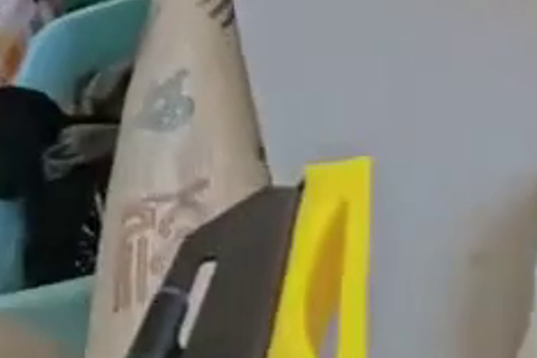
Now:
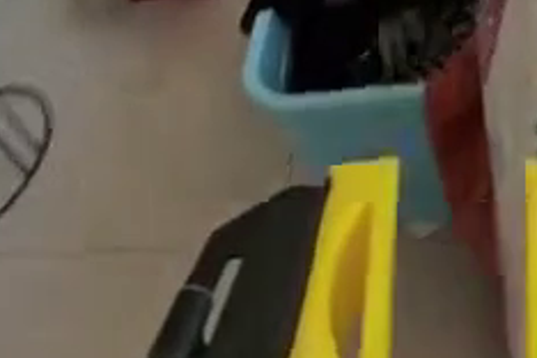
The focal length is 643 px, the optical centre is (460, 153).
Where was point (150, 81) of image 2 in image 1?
out of view
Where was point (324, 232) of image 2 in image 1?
moved
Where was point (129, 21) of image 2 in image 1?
out of view
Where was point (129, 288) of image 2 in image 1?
out of view
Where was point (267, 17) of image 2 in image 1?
out of view
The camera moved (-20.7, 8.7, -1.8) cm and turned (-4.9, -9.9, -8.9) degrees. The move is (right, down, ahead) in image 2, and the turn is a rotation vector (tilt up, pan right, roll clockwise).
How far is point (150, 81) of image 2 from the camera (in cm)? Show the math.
Match in image 1: out of view, so can't triangulate
Estimated depth: about 108.3 cm
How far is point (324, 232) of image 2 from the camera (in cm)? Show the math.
Match in image 1: it moved, so can't triangulate
Estimated depth: about 10.1 cm
